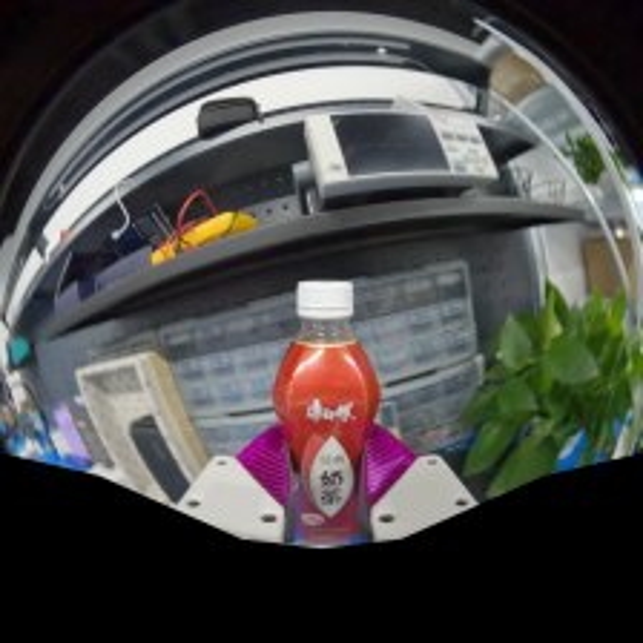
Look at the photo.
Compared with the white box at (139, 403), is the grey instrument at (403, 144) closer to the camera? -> Yes
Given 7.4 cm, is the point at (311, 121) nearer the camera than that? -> No
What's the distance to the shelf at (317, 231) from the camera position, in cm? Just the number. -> 23.7
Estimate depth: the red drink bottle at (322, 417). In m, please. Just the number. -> 0.096
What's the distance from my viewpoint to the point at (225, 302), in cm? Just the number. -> 55.5
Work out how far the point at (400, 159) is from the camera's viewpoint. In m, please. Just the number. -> 0.191
